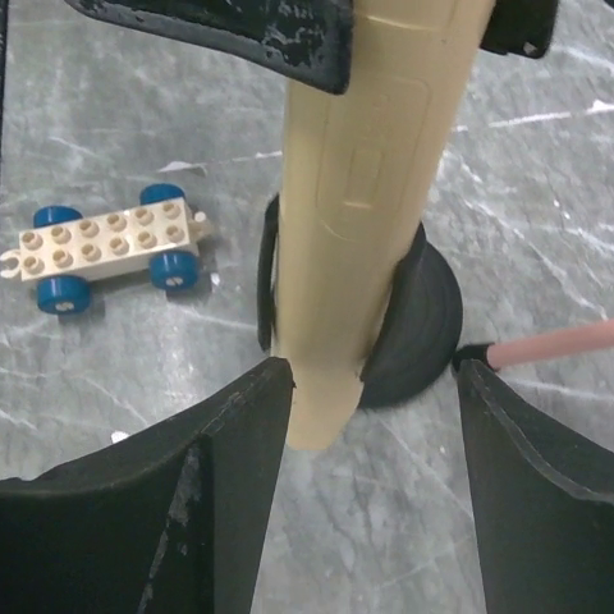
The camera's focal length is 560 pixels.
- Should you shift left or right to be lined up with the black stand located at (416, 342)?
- right
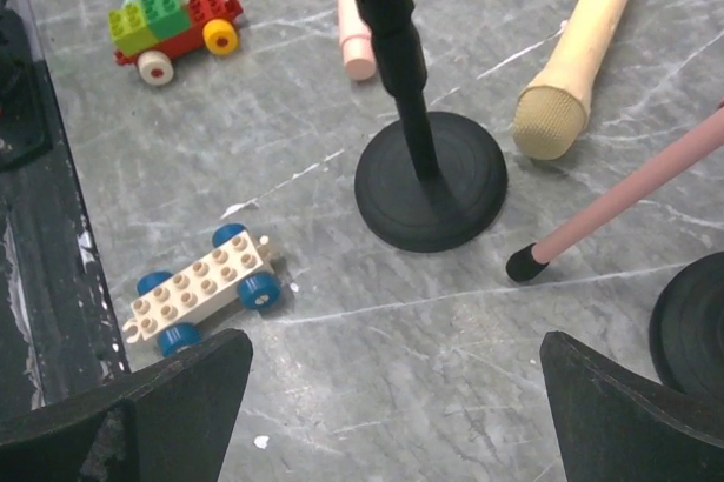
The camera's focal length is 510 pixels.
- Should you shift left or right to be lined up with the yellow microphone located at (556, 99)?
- right
